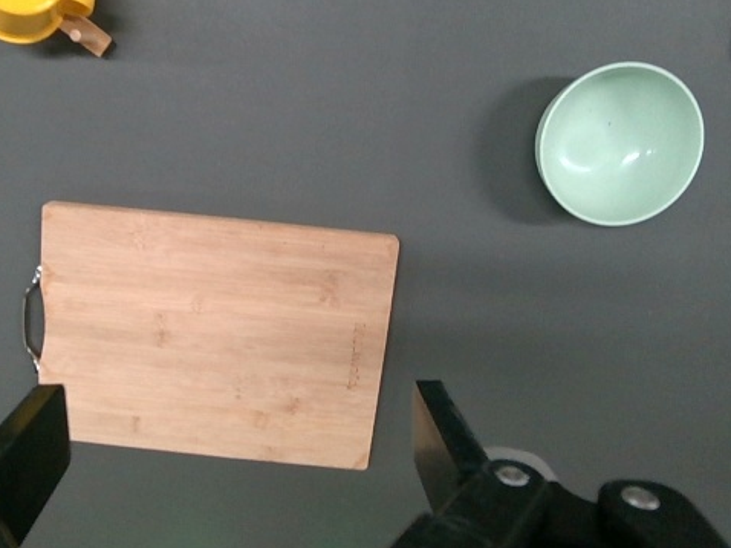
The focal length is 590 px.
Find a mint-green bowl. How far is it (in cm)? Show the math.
Location: (620, 135)
Edge pixels: (574, 81), (668, 206)
Size in the image = √((668 - 574)² + (206 - 81)²) = 156 px
True size ≈ 13.1 cm
Depth = focal length × true size / size in the image = 590 × 13.1 / 156 = 49.5 cm
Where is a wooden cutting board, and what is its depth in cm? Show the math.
Location: (205, 335)
Edge pixels: (44, 319), (384, 353)
Size in the image = √((384 - 44)² + (353 - 319)²) = 342 px
True size ≈ 32.8 cm
Depth = focal length × true size / size in the image = 590 × 32.8 / 342 = 56.6 cm
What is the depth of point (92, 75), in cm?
53.9
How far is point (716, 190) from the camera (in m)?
0.547
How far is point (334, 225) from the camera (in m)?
0.559
